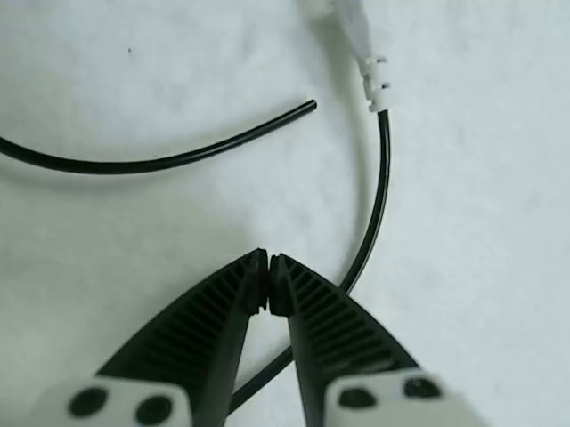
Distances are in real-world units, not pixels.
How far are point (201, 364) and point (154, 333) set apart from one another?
1.5cm

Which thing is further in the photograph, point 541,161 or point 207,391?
point 541,161

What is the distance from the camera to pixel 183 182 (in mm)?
128

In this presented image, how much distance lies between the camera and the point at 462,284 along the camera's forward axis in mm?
149

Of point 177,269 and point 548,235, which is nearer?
point 177,269

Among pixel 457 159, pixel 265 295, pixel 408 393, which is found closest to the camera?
pixel 408 393

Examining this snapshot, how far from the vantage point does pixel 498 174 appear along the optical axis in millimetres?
147

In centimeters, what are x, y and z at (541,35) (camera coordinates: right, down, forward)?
(9.4, -6.3, 14.5)

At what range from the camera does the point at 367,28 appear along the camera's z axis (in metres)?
0.116

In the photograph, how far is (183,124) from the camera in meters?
0.127

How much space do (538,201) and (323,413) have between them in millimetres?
122

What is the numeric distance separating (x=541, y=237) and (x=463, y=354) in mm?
53

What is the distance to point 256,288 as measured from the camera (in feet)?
0.373

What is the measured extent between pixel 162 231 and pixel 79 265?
0.027 metres

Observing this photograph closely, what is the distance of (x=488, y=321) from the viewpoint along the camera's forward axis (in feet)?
0.499

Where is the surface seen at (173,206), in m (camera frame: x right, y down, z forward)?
(-0.034, -0.001, 0.128)

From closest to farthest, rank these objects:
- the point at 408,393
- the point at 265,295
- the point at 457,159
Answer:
1. the point at 408,393
2. the point at 265,295
3. the point at 457,159

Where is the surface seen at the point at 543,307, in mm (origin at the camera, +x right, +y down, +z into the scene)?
(101, 38, 156)

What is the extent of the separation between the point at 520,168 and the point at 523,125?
0.051 feet

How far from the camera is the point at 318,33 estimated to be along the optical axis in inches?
5.16

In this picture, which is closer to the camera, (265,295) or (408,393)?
(408,393)

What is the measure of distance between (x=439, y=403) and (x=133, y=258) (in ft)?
0.312

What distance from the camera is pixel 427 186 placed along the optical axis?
0.143 meters
